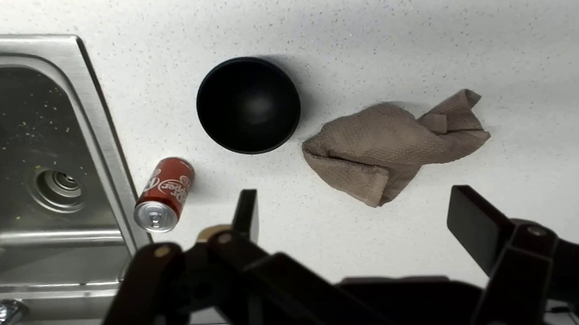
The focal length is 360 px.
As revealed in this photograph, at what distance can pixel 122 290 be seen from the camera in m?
0.09

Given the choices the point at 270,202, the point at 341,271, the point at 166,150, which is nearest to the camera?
the point at 166,150

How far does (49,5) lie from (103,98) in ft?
0.39

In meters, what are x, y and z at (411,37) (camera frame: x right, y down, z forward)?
(0.147, -0.151, 0.432)

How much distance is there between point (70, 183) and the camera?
722mm

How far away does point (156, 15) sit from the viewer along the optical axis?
1.369 feet

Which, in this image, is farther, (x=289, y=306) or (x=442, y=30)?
(x=442, y=30)

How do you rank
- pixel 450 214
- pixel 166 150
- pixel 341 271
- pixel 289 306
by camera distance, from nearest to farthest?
1. pixel 289 306
2. pixel 450 214
3. pixel 166 150
4. pixel 341 271

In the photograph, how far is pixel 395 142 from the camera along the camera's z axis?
44.0cm

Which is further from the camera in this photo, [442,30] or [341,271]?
[341,271]

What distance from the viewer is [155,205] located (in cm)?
46.0

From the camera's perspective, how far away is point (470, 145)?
45.9 cm

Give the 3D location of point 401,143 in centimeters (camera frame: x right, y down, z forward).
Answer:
(13.6, -2.3, 43.7)

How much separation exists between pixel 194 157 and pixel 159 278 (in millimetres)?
444

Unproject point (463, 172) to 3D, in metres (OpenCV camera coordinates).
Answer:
(0.262, 0.015, 0.539)

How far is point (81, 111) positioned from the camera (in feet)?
1.60

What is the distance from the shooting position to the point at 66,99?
1.599 feet

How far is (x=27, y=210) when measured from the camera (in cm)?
73.5

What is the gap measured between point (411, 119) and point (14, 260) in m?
0.80

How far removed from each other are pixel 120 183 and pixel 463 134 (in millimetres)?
500

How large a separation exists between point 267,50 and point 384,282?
1.264ft

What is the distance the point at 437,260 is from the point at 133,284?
65.2 centimetres

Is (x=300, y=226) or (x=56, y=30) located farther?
(x=300, y=226)
